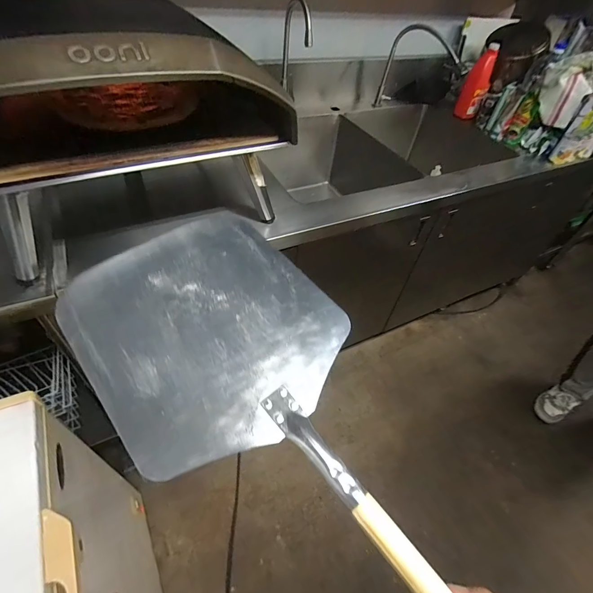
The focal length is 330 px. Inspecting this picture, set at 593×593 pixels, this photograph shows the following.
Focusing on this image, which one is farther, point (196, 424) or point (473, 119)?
point (473, 119)

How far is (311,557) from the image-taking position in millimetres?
1075

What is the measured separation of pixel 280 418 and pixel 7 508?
0.429 m

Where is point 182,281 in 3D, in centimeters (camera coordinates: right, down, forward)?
(-16.4, -2.2, 47.0)

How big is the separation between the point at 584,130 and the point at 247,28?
4.024 feet

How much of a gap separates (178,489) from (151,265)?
1017 mm

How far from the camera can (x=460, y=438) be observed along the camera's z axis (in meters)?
1.325

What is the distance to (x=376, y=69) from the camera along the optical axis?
1421 millimetres

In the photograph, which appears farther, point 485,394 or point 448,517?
point 485,394

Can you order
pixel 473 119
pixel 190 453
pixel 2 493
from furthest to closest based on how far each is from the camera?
pixel 473 119, pixel 2 493, pixel 190 453

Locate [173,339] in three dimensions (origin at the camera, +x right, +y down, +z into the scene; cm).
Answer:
(-15.8, 5.6, 41.9)

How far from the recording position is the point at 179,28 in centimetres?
63.9

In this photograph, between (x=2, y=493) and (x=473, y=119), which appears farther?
(x=473, y=119)

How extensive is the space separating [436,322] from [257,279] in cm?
153.8

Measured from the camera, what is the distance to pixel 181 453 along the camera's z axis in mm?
340

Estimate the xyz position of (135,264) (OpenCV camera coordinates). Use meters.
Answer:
(-0.236, -0.047, 0.479)

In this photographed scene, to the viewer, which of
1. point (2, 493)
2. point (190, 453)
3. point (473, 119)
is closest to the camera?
point (190, 453)

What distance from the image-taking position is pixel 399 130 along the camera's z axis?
160.7 cm

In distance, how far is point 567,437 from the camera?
1386 millimetres

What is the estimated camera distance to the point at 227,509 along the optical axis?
115.6 cm

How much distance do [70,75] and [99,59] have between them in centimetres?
4.2

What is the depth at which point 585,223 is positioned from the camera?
1.816 metres

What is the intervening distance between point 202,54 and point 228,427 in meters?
0.489
